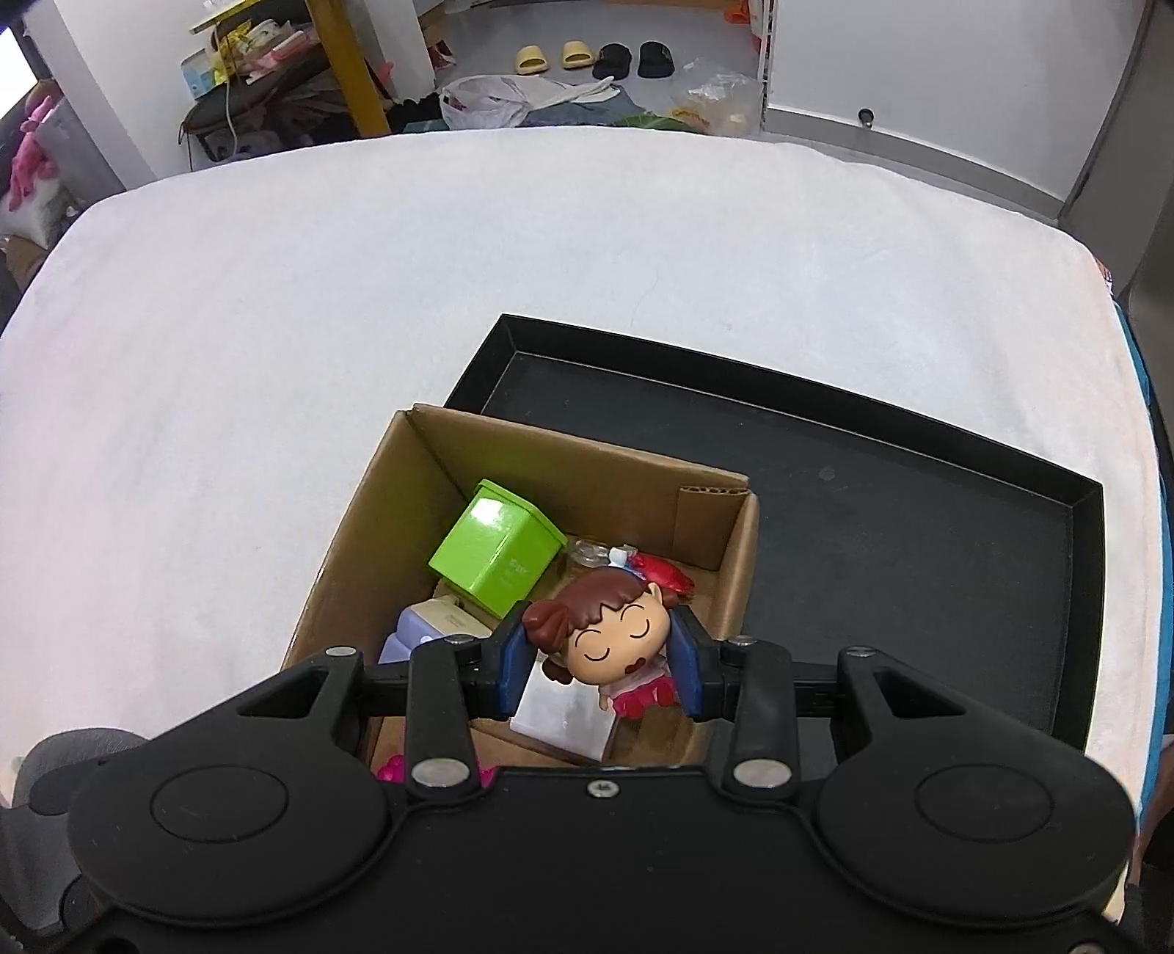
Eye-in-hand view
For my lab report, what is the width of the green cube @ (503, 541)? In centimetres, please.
The span of the green cube @ (503, 541) from edge to edge is 4.7 cm.

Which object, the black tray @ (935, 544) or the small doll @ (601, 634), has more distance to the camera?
Of the pair the black tray @ (935, 544) and the small doll @ (601, 634), the one farther out is the black tray.

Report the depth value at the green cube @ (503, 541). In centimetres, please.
The estimated depth of the green cube @ (503, 541) from the camera is 24.2 cm.

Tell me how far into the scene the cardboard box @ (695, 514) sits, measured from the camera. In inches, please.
From the viewpoint of this photo, the cardboard box @ (695, 514) is 8.7 in away.

